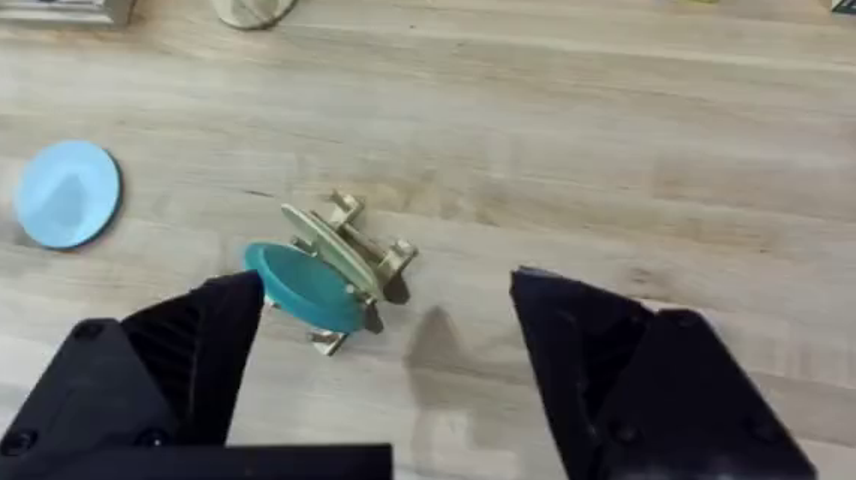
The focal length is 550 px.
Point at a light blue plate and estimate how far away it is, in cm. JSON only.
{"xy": [69, 190], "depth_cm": 57.0}
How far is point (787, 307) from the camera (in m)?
0.453
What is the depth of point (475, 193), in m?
0.510
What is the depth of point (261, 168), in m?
0.548
